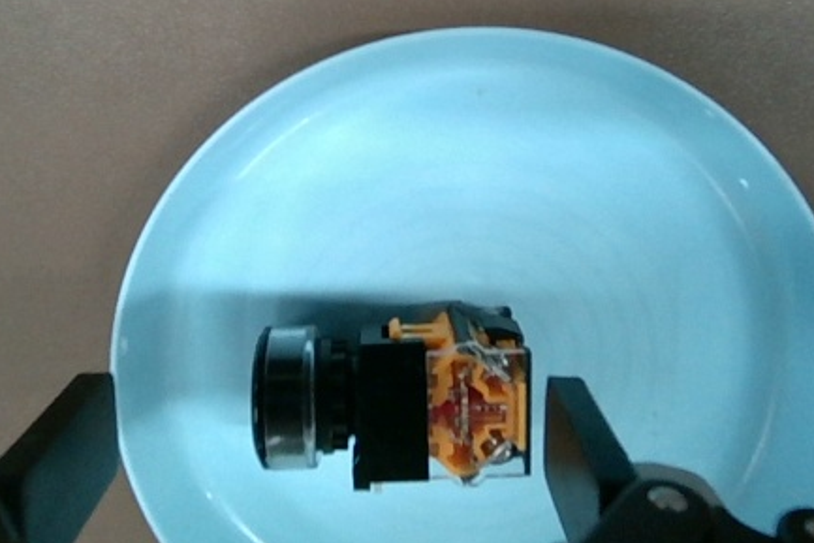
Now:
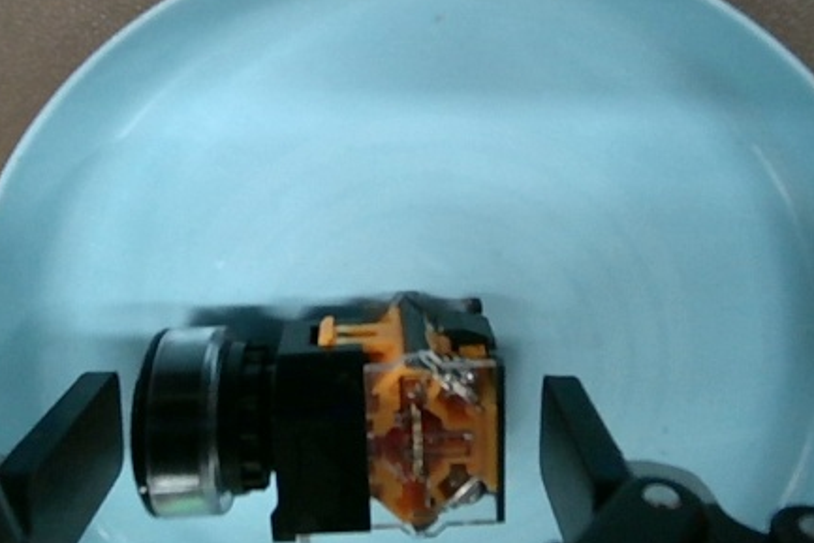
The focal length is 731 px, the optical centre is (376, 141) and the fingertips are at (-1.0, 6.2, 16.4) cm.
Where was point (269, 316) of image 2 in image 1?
[345, 320]
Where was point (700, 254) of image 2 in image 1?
[678, 270]
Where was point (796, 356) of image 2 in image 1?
[754, 352]
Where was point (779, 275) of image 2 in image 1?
[739, 286]
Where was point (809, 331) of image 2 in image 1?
[763, 332]
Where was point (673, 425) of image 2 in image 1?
[662, 410]
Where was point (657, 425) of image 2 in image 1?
[649, 410]
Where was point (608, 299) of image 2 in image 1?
[608, 306]
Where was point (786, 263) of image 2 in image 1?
[744, 277]
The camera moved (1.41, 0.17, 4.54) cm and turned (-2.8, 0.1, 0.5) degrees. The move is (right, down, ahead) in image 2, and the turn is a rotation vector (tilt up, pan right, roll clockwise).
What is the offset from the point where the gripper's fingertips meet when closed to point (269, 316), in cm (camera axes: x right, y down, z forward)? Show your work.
Same point in image 1: (345, 320)
Lens distortion: small
Corrected for the turn = (345, 320) rotated by (2.8, -0.1, -0.5) degrees = (345, 283)
Disparity in x = 345 - 269 = 76 px
Pixels from centre = 345 - 376 = -31 px
Depth = (focal length * move right - pixels from centre * move ahead) / disparity = (731 * 1.41 - (-31) * 4.54) / 76 = (1030.71 - (-140.74)) / 76 = 1171.45 / 76 = 15.4 cm
Right of the camera = (x - centre x) * depth / focal length = (269 - 376) * 15.4 / 731 = -2.3 cm
Down from the camera = (y - centre y) * depth / focal length = (316 - 141) * 15.4 / 731 = 3.7 cm
From the fingertips = (right, down, depth) - fingertips = (-2.3, 3.7, 15.4) - (-1.0, 6.2, 16.4) = (-1.3, -2.5, -1.0) cm
Between the fingers? no
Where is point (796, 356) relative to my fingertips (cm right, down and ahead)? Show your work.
Same point in image 1: (754, 352)
Lens distortion: small
Corrected for the turn = (754, 352) rotated by (2.8, -0.1, -0.5) degrees = (749, 310)
Disparity in x = 749 - 796 = -47 px
Pixels from centre = 749 - 376 = 373 px
Depth = (focal length * move right - pixels from centre * move ahead) / disparity = (731 * 1.41 - 373 * 4.54) / (-47) = (1030.71 - 1693.42) / (-47) = -662.71 / (-47) = 14.1 cm
Right of the camera = (x - centre x) * depth / focal length = (796 - 376) * 14.1 / 731 = 8.1 cm
Down from the camera = (y - centre y) * depth / focal length = (356 - 141) * 14.1 / 731 = 4.1 cm
From the fingertips = (right, down, depth) - fingertips = (8.1, 4.1, 14.1) - (-1.0, 6.2, 16.4) = (9.1, -2.1, -2.3) cm
Between the fingers? no
